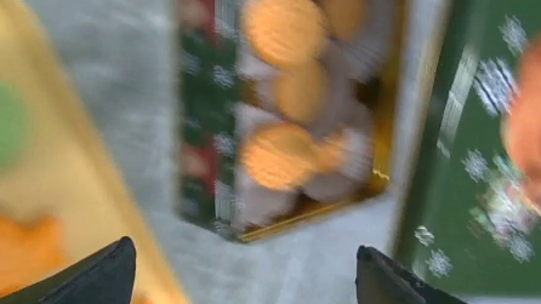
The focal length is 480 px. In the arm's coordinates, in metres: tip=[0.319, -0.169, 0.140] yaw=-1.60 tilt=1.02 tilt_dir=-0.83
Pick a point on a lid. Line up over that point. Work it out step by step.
Lid: at (533, 218)
Going straight down, the gripper lands at: (58, 192)
Gap right in the image ~ 0.117 m
Gap up in the image ~ -0.004 m
Image right, in the arm's axes = (cos(yaw), sin(yaw)) = (cos(-1.60), sin(-1.60)) = (-0.029, -1.000)
Image up, in the arm's axes = (-sin(yaw), cos(yaw)) = (1.000, -0.029)
Move = gap right * image right + gap up * image up = 0.117 * (-0.029, -1.000) + (-0.004) * (1.000, -0.029) = (-0.007, -0.117) m
New position = tip + move = (0.319, -0.169) + (-0.007, -0.117) = (0.312, -0.286) m
Distance to move = sqrt((-0.007)**2 + (-0.117)**2) = 0.117 m
Lined up before moving (within 0.02 m)? 0.117 >= 0.02, so no
